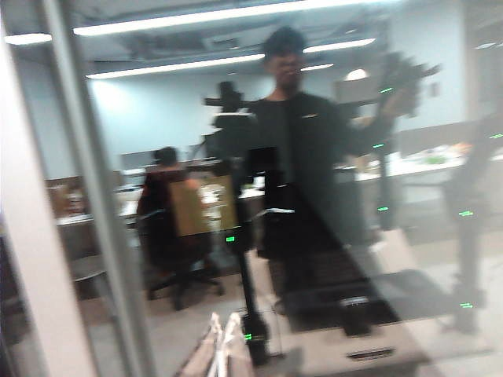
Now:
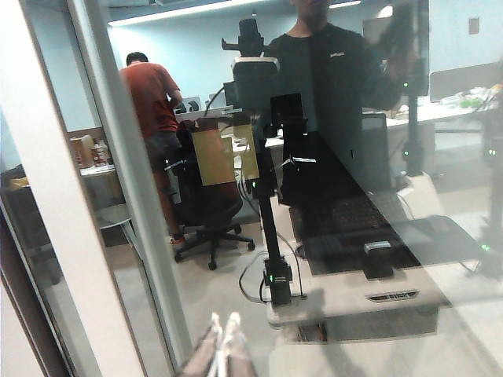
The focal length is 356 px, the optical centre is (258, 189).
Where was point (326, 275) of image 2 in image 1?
[305, 332]
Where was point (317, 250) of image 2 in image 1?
[296, 306]
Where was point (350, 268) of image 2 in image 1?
[330, 324]
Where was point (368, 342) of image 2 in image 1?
out of view
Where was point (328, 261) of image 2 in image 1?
[307, 317]
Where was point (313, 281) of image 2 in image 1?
[292, 339]
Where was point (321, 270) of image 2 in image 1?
[300, 327]
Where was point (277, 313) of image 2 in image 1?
[256, 374]
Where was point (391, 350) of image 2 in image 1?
out of view
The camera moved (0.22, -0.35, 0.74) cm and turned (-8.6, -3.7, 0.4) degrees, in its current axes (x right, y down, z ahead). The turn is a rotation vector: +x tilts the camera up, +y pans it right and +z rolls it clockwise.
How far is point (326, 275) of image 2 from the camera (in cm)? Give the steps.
In image 1: (305, 332)
Lens distortion: small
With the camera's turn undone = (305, 332) rotated by (8.6, 3.7, -0.4) degrees = (327, 274)
Disparity in x = 327 - 326 = 1 px, too small to triangulate
Estimated depth ~ 117.5 cm
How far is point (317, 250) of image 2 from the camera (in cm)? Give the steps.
In image 1: (296, 306)
Lens distortion: small
With the camera's turn undone = (296, 306) rotated by (8.6, 3.7, -0.4) degrees = (318, 250)
Disparity in x = 318 - 317 = 1 px, too small to triangulate
Estimated depth ~ 125.2 cm
